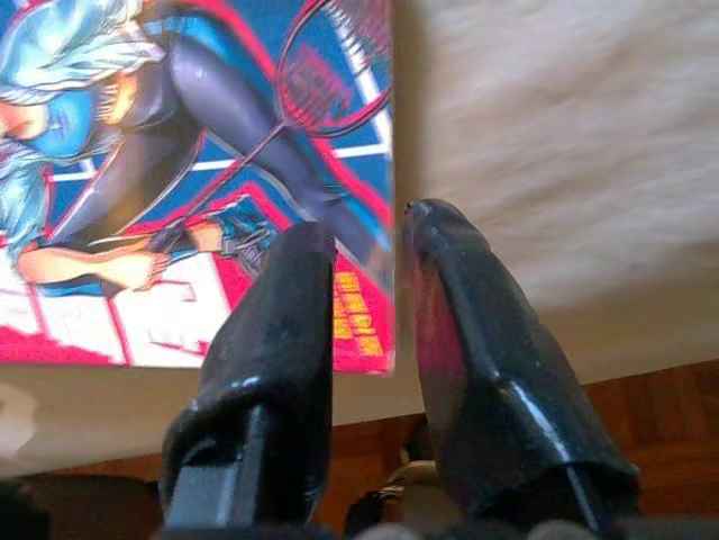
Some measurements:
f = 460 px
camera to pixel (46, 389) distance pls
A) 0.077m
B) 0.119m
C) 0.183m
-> C
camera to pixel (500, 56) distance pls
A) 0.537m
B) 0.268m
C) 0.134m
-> C
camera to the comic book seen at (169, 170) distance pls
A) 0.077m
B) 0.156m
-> B
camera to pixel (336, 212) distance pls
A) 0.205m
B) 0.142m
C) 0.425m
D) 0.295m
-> B
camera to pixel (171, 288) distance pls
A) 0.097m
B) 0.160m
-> B
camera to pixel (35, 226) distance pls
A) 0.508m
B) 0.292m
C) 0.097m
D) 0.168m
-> D
